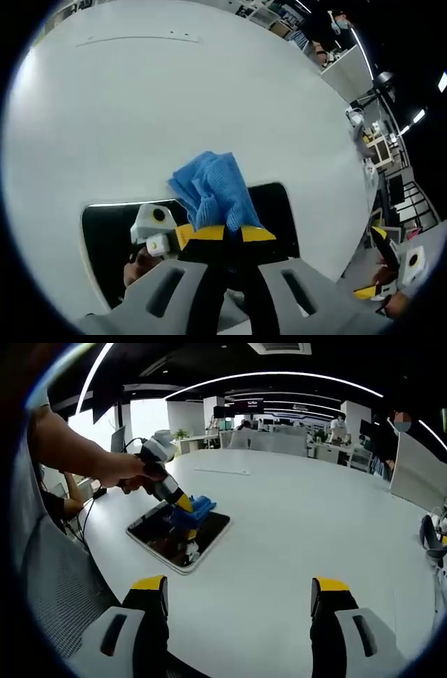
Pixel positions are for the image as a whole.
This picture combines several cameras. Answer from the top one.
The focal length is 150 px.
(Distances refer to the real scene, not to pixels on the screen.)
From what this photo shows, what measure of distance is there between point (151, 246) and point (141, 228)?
17 millimetres

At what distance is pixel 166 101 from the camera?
6.12 inches

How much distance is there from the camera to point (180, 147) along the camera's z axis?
0.146 meters

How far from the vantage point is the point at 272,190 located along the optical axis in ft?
0.578

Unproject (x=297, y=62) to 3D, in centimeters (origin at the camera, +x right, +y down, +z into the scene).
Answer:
(32.6, -49.7, 53.7)

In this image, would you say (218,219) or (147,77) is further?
(147,77)

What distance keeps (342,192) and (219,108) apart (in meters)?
0.345

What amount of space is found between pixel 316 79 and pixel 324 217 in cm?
69.2

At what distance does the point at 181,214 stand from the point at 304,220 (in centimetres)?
17.4

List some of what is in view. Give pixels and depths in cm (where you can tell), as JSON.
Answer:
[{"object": "blue cloth", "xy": [213, 190], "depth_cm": 12.1}, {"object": "black mirror", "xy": [105, 244]}]

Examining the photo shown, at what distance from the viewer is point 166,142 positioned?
140 mm

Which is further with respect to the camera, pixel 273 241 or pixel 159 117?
pixel 159 117

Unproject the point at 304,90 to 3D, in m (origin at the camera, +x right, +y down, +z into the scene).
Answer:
(0.241, -0.240, 0.389)

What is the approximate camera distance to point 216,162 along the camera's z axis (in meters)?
0.131

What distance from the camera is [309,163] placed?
0.797 ft

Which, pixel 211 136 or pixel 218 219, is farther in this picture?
pixel 211 136

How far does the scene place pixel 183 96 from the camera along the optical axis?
0.556 ft

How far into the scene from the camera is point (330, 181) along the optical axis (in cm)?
26.7
